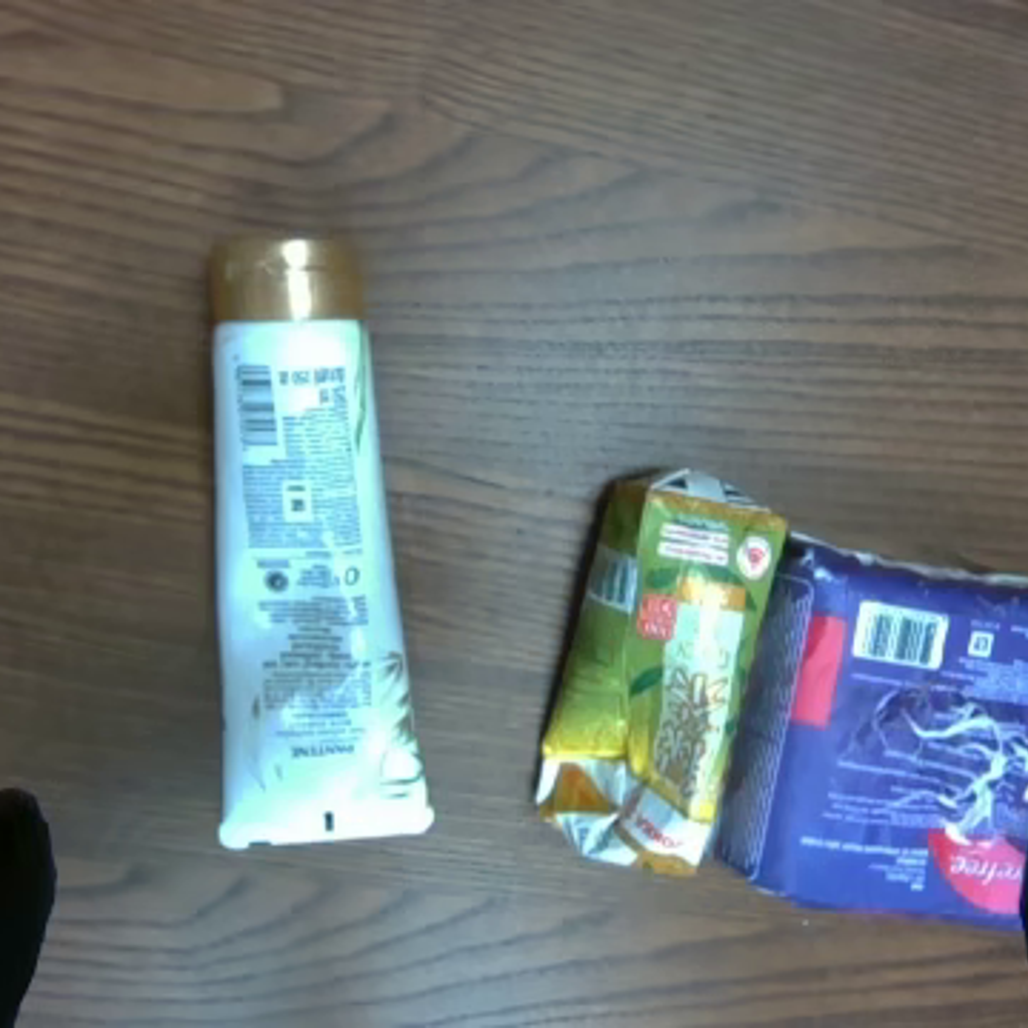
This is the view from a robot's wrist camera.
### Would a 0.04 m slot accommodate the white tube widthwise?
No.

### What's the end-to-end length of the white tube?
Best guess, 0.209 m.

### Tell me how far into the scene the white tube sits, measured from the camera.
It's roughly 0.325 m from the lens.

